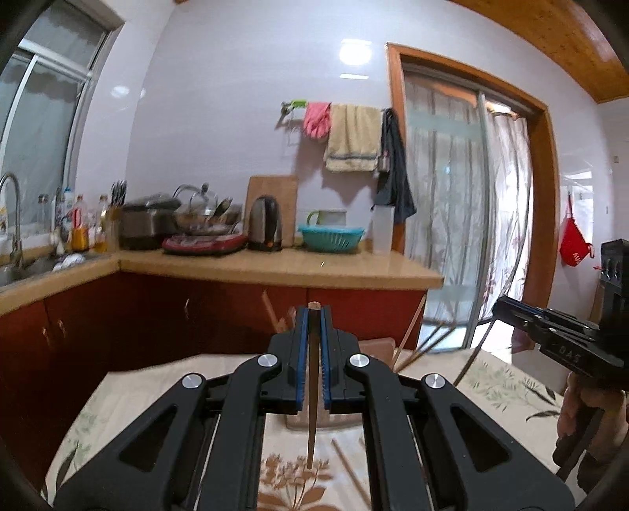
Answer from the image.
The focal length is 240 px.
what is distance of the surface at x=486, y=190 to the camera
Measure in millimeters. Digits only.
1310
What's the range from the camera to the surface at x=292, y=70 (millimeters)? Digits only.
1107
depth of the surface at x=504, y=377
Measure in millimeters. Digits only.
405
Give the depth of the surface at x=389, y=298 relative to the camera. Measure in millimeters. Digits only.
698
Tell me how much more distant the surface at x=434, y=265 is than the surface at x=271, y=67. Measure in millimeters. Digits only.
344
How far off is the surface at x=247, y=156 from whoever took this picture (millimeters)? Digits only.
1191
